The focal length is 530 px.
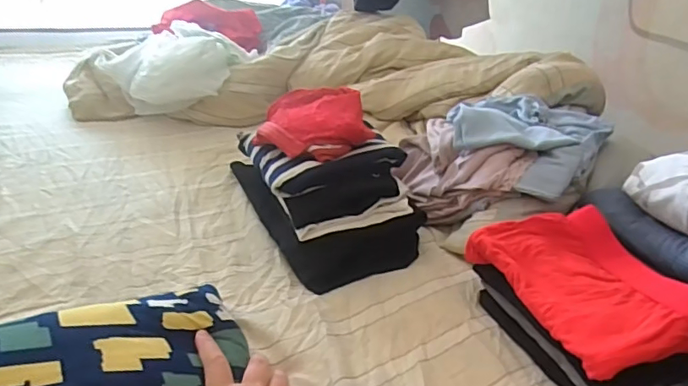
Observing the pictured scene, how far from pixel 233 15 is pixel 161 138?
467 millimetres

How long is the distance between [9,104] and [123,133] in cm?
31.6

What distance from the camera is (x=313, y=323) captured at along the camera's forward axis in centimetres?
60.0

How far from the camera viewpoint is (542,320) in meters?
0.51

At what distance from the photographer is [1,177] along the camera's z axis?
87.8 cm

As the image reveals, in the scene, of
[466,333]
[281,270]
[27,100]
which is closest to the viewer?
[466,333]

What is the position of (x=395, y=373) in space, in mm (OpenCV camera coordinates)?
(53, 183, 537)

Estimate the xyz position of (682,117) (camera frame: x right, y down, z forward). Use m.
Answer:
(0.476, -0.106, 0.742)

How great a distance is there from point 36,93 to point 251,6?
57.9 centimetres

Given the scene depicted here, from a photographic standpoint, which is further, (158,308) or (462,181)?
(462,181)

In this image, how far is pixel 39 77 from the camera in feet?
4.50

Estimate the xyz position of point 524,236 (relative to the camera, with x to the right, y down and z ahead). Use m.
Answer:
(0.208, 0.050, 0.609)

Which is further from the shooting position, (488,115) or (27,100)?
(27,100)

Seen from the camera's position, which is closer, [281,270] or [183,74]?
[281,270]

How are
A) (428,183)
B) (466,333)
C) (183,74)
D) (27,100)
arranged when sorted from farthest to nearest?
1. (27,100)
2. (183,74)
3. (428,183)
4. (466,333)

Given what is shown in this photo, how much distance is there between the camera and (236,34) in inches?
53.11

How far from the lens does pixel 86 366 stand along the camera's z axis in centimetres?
44.6

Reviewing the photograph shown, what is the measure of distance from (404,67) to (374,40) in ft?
0.26

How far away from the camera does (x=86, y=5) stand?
2.22 meters

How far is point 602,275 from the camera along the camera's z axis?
1.834ft

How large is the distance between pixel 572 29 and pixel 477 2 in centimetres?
51.0

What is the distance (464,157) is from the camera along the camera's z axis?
738 millimetres
